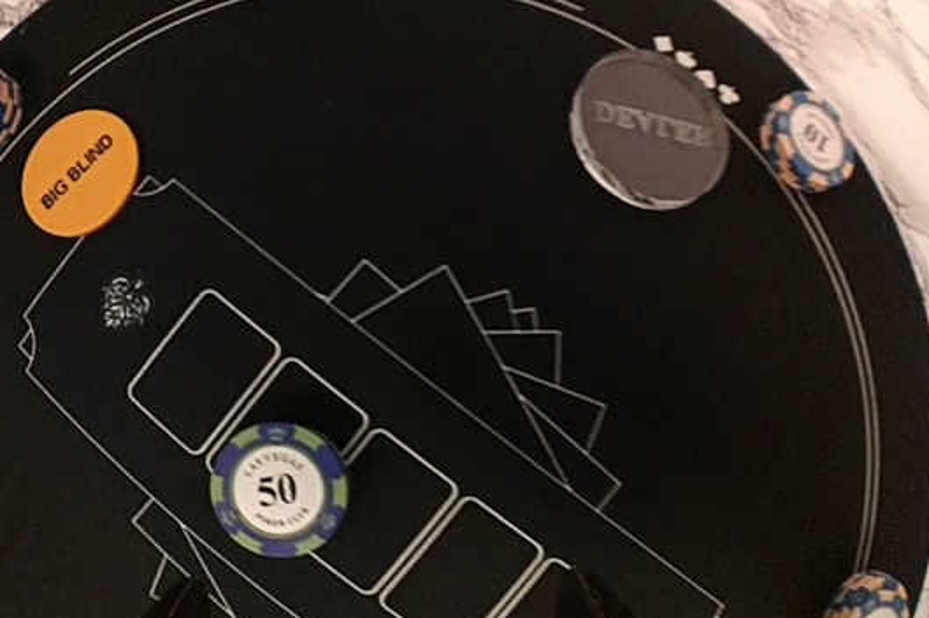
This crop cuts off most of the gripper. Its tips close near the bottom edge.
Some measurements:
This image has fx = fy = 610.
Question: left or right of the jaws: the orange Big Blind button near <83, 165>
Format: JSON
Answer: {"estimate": "left"}

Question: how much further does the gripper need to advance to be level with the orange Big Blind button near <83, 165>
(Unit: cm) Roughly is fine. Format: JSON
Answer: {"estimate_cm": 14}

